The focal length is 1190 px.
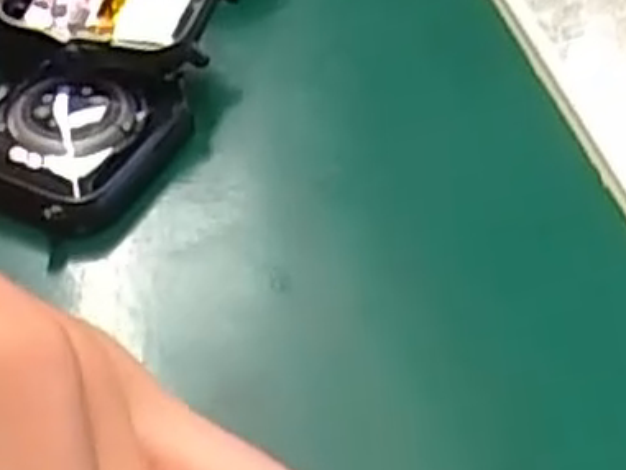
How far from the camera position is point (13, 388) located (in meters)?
0.11

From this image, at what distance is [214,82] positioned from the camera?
0.797 ft

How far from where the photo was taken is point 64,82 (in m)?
0.23

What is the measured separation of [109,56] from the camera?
0.760ft

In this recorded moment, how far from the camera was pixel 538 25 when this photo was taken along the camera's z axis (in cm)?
27.0
